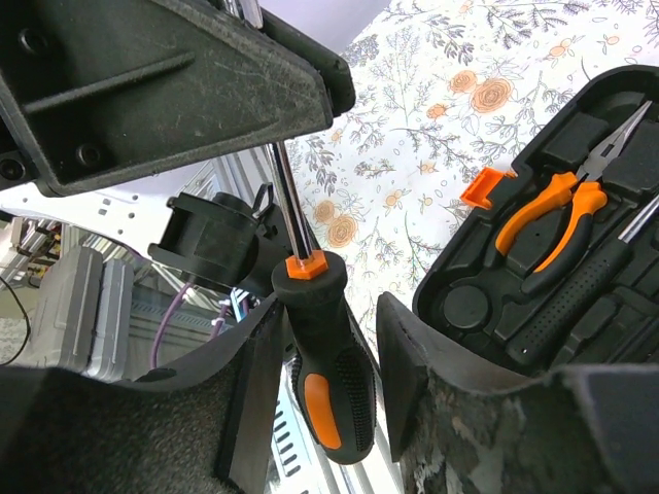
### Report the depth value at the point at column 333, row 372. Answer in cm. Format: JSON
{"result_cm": 13.9}

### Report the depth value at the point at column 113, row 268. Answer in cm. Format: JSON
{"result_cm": 64.0}

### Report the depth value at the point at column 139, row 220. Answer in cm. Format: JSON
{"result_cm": 36.3}

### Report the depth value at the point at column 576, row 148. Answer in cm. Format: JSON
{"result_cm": 29.6}

